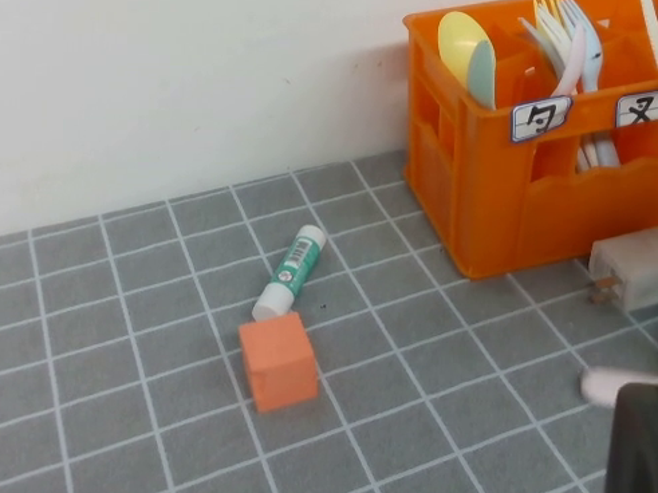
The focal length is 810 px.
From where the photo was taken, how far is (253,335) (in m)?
0.469

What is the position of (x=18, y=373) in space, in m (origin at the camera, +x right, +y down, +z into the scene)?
(-0.189, 0.077, 0.504)

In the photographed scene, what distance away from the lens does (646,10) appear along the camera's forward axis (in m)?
0.520

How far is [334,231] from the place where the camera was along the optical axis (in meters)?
0.597

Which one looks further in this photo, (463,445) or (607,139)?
(607,139)

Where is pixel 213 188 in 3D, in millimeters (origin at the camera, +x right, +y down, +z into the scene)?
(-92, -47, 648)

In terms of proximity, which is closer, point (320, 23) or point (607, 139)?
point (607, 139)

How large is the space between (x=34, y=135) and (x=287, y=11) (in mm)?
198

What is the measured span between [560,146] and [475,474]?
0.204 m

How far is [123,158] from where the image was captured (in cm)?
60.9

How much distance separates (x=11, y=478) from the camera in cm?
44.6

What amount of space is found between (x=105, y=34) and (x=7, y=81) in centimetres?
7.1

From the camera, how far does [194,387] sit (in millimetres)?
488

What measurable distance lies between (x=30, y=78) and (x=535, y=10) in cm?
34.1

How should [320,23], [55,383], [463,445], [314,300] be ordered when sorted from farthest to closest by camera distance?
[320,23] > [314,300] > [55,383] > [463,445]

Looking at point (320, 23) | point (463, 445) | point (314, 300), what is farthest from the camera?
point (320, 23)

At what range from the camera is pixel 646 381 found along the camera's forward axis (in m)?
0.474

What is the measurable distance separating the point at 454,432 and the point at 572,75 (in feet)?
0.770

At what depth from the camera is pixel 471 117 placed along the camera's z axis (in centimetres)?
47.2

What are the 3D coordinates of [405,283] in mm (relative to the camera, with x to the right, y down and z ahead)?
(52, 25, 550)

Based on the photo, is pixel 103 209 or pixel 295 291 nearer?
pixel 295 291

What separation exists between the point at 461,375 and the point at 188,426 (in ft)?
0.532

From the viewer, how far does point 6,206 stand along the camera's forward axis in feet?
1.977
